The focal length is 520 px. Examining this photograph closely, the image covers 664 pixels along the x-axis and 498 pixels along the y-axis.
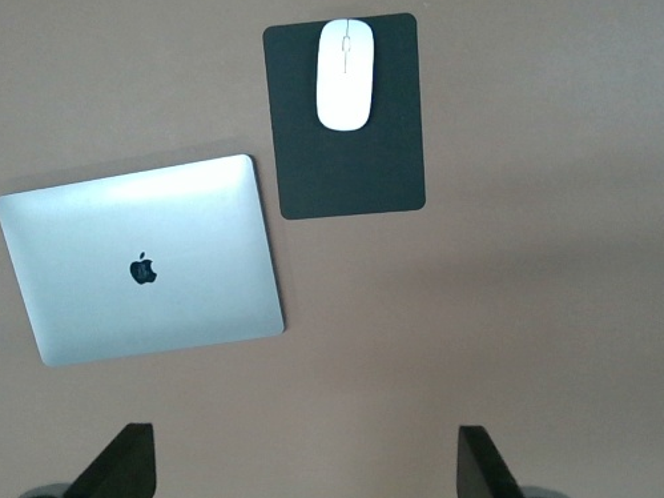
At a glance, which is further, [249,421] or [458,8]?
[249,421]

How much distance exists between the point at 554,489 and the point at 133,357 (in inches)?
21.76

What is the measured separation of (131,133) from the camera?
58.3 cm

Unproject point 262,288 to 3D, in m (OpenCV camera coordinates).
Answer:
(-0.080, 0.046, 0.602)

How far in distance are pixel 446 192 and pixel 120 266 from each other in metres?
0.386

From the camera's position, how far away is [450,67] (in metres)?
0.557

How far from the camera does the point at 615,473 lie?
0.634m

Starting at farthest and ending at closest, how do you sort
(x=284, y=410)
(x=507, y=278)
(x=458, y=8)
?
(x=284, y=410) → (x=507, y=278) → (x=458, y=8)

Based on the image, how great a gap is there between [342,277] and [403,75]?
23.5 cm

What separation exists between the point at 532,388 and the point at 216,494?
424 mm

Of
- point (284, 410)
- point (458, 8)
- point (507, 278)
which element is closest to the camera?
point (458, 8)

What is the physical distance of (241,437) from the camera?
0.645 metres

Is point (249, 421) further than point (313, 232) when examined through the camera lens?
Yes

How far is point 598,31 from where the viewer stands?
1.786 feet

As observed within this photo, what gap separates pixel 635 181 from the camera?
1.872ft

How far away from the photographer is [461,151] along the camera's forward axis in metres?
0.572

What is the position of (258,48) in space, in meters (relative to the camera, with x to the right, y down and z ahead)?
(-0.079, -0.217, 0.562)

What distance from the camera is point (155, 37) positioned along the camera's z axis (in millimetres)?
564

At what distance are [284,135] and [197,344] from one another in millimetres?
267

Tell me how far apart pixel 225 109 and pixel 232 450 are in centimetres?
41.7

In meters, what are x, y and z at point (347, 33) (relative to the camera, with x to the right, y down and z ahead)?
(0.016, -0.219, 0.527)

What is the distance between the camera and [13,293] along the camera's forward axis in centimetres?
62.3

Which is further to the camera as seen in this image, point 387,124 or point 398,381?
point 398,381
